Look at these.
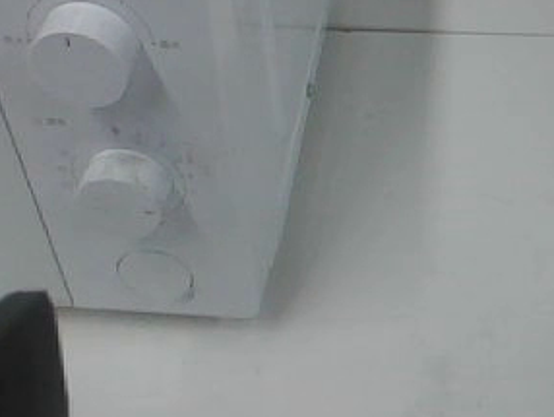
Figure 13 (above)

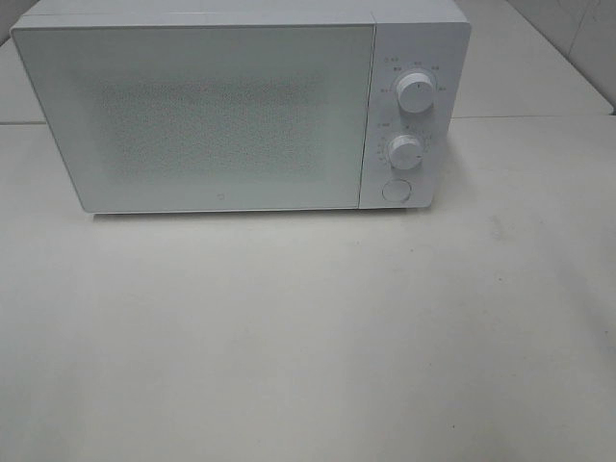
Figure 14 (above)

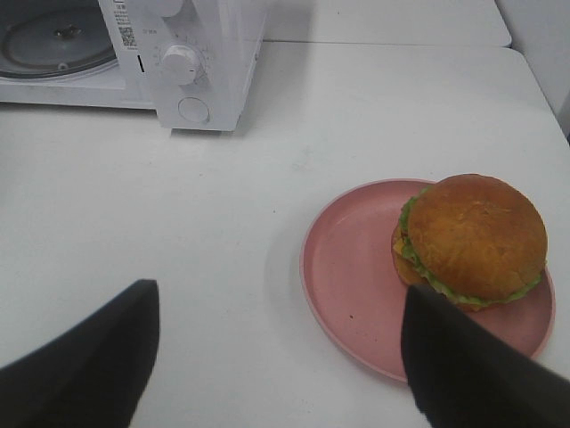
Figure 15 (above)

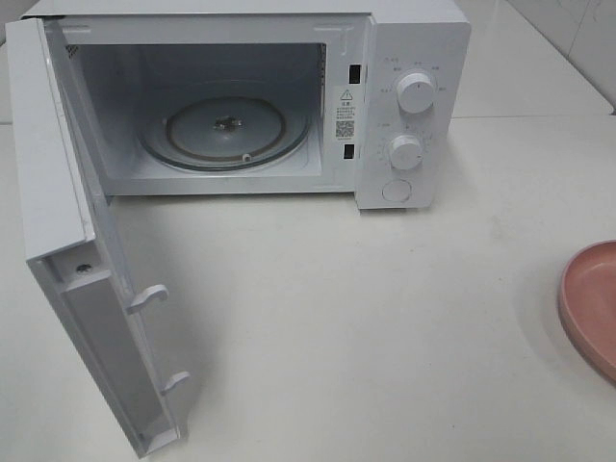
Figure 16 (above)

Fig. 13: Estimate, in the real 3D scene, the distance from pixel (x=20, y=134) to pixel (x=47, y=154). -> roughly 1.2 centimeters
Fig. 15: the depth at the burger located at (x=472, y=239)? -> roughly 28.2 centimeters
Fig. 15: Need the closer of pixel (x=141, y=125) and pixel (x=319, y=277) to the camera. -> pixel (x=319, y=277)
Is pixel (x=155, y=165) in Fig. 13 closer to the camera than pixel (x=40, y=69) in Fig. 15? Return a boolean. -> true
